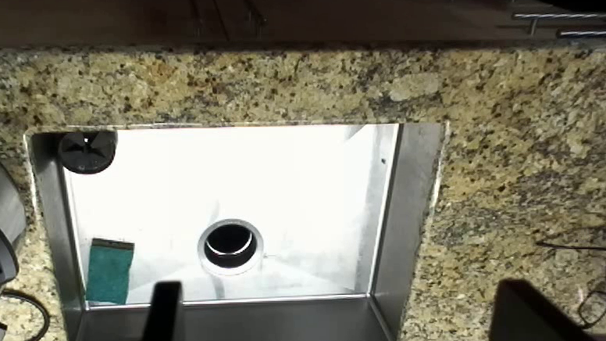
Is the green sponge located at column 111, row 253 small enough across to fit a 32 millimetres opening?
no
